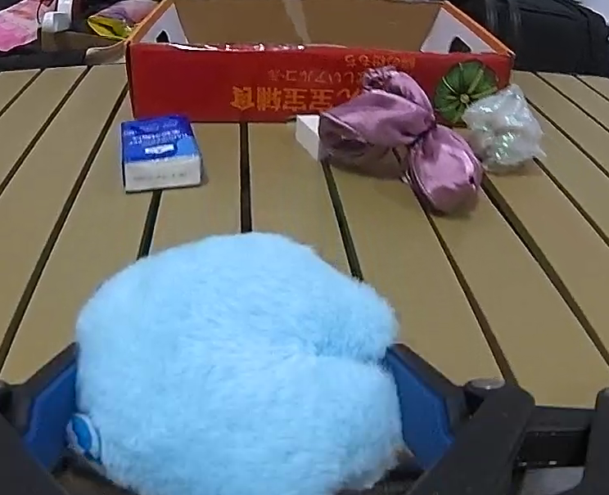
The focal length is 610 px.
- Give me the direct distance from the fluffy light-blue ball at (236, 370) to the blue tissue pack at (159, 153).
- roughly 31 cm
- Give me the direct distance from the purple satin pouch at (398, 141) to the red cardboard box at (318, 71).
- roughly 12 cm
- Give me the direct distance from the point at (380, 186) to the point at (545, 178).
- roughly 14 cm
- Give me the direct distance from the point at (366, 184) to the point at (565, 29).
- roughly 66 cm
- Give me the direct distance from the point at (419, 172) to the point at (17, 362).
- roughly 27 cm
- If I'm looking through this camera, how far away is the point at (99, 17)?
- roughly 76 cm
